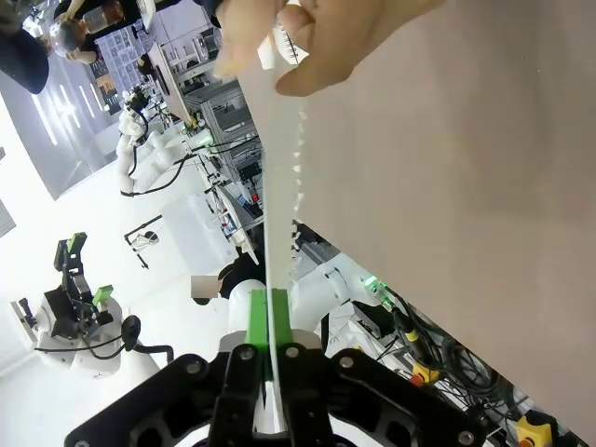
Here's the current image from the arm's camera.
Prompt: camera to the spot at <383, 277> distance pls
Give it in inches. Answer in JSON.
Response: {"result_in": 22.1}

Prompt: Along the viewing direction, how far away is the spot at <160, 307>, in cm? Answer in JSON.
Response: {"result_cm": 292.3}

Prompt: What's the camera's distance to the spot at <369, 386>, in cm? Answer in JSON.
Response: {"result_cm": 9.0}

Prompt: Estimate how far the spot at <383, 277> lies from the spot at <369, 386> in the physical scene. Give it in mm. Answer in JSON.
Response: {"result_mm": 489}

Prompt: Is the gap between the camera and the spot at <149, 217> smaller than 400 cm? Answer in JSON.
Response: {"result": true}

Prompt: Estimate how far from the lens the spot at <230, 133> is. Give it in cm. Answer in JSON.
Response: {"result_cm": 222.2}

